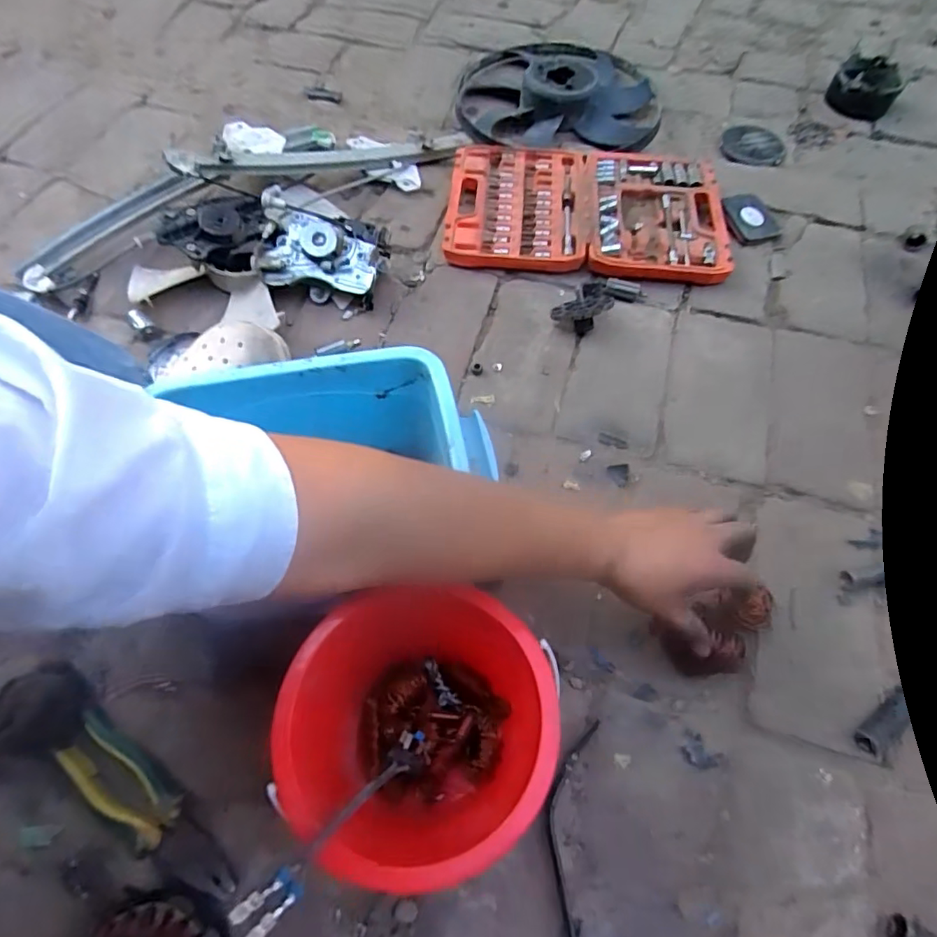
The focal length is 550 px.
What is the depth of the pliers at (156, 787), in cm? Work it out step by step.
Edges: (76, 737), (234, 891)
Physical span across the line of sight ≈ 17.8 cm
Span in the image = √((234 - 76)² + (891 - 737)²) = 221 px
Depth = focal length · physical span / span in the image = 550 · 17.8 / 221 = 44.3 cm
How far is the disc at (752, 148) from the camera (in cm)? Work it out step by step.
Edges: (719, 141), (786, 150)
Physical span across the line of sight ≈ 11.1 cm
Span in the image = √((786 - 719)² + (150 - 141)²) = 68 px
Depth = focal length · physical span / span in the image = 550 · 11.1 / 68 = 89.8 cm
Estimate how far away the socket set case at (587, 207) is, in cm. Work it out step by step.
Edges: (445, 207), (727, 227)
Physical span across the line of sight ≈ 40.9 cm
Span in the image = √((727 - 445)² + (227 - 207)²) = 283 px
Depth = focal length · physical span / span in the image = 550 · 40.9 / 283 = 79.5 cm
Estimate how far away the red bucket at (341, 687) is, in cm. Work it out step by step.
Edges: (415, 586), (415, 894)
Physical span across the line of sight ≈ 23.4 cm
Span in the image = 894 - 586 = 308 px
Depth = focal length · physical span / span in the image = 550 · 23.4 / 308 = 41.8 cm
